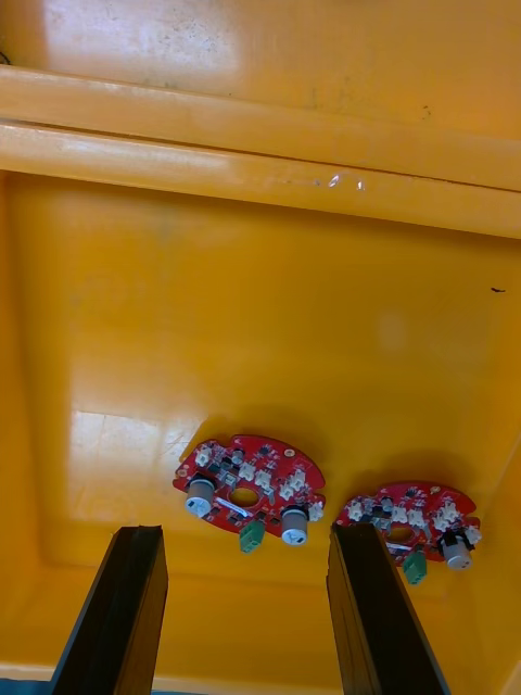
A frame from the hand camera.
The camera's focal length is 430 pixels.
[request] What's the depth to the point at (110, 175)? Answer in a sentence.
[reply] The camera's distance to the point at (110, 175) comes out to 14.4 cm.
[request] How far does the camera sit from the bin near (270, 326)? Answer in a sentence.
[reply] Along the camera's viewing axis, the bin near (270, 326) is 23.4 cm out.
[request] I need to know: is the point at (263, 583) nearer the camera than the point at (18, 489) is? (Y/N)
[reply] N
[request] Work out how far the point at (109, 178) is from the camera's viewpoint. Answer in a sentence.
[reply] The z-distance from the camera to the point at (109, 178) is 14.5 cm.
